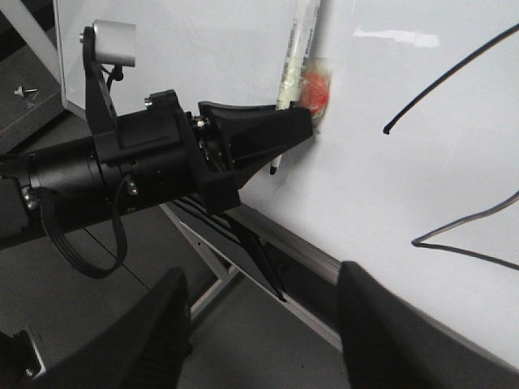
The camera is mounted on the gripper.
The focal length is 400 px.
I need the approach-axis distance from the fingertips to the white marker at pixel (306, 18).
[A] 0.178 meters [B] 0.276 meters
Answer: A
to point at the white marker at pixel (306, 18) how must the gripper move in left right and up down
[A] 0.030 meters left; 0.082 meters down [B] 0.030 meters right; 0.082 meters down [C] 0.030 meters right; 0.082 meters up [D] 0.030 meters left; 0.082 meters up
Answer: C
